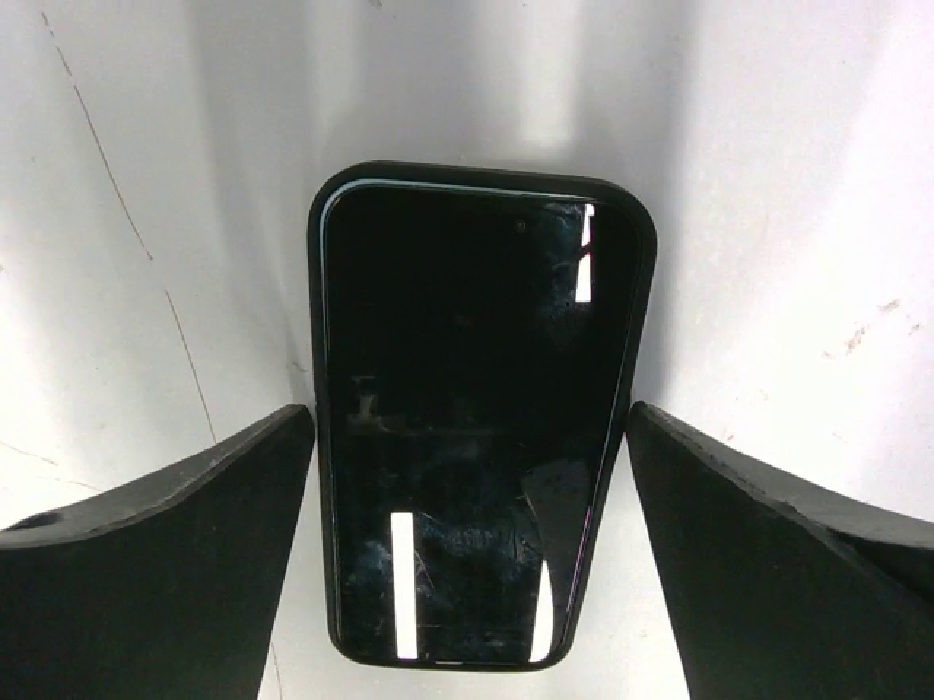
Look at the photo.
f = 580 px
the black phone observed depth (centimeters): 13.2
grip width for the black phone (centimeters): 7.8
